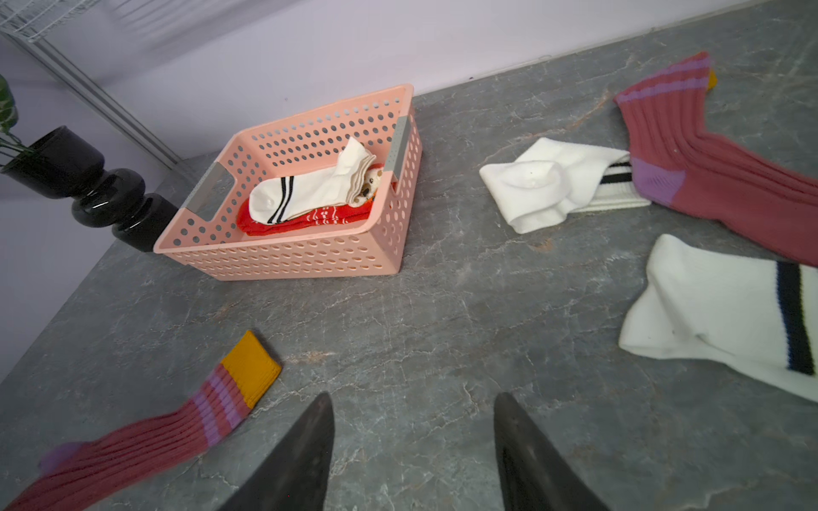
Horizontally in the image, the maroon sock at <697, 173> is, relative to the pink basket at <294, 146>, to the right.
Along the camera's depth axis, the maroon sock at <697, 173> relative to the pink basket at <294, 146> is closer.
